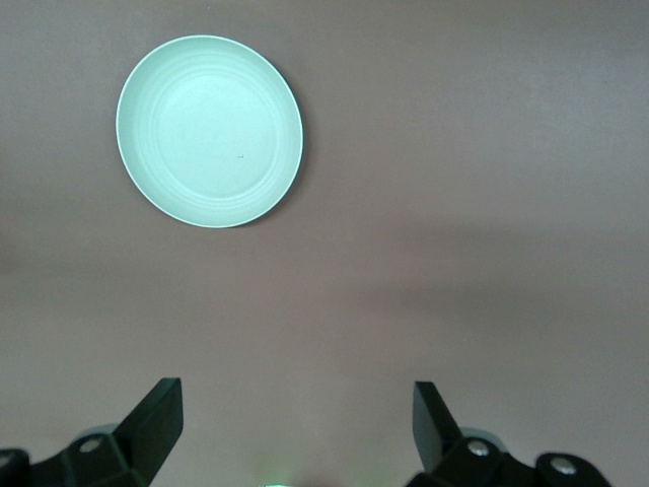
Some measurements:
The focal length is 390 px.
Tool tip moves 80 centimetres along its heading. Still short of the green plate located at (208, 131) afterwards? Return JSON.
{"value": false}

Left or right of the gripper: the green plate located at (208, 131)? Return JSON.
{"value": "left"}

